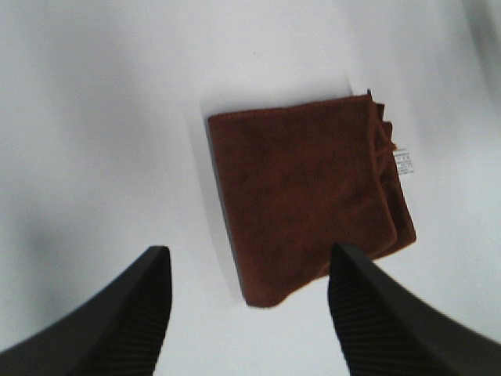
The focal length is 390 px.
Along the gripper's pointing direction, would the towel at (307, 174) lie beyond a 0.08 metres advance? yes
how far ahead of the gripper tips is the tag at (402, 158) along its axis 24.2 centimetres.
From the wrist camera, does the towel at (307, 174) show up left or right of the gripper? Going by the photo, right.
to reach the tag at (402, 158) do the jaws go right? yes
